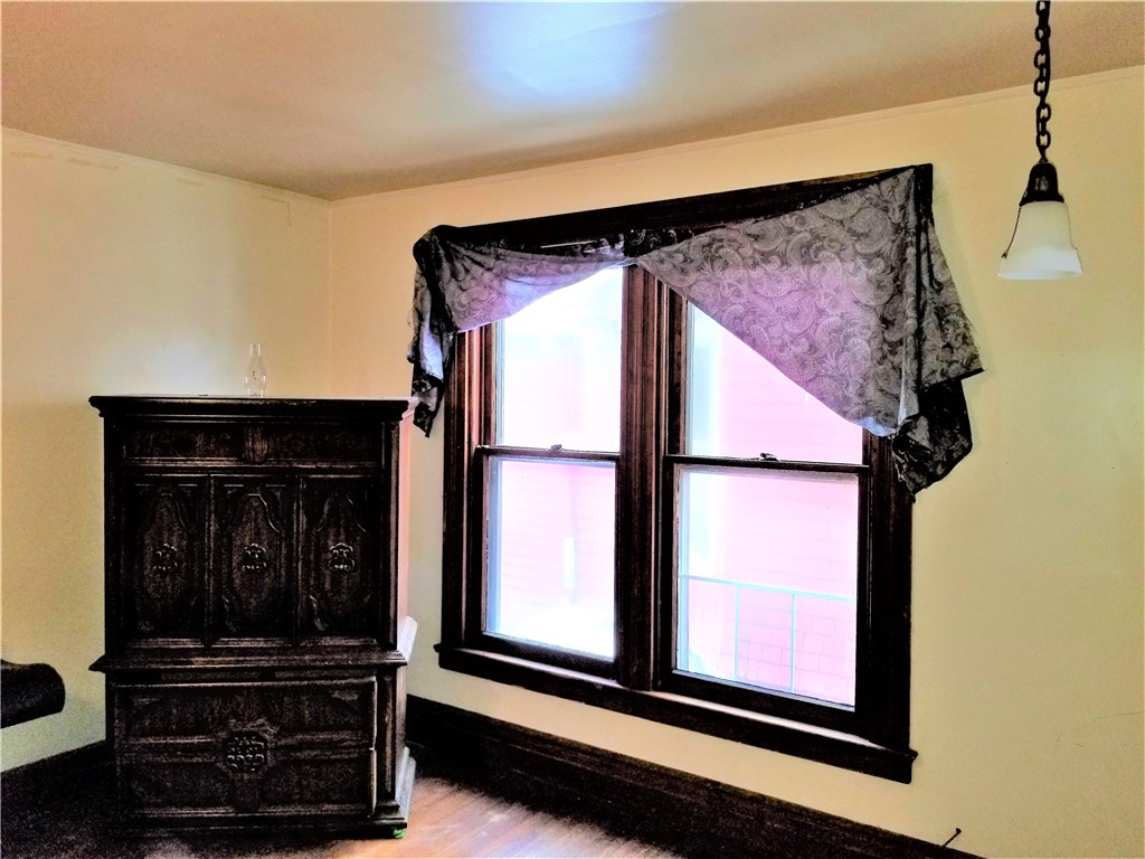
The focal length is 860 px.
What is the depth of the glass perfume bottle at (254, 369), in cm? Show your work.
Edge pixels: (256, 342), (256, 397)
Physical size ≈ 20.1 cm
Size in the image = 397 - 342 = 55 px
Depth = focal length × physical size / size in the image = 860 × 20.1 / 55 = 314.3 cm
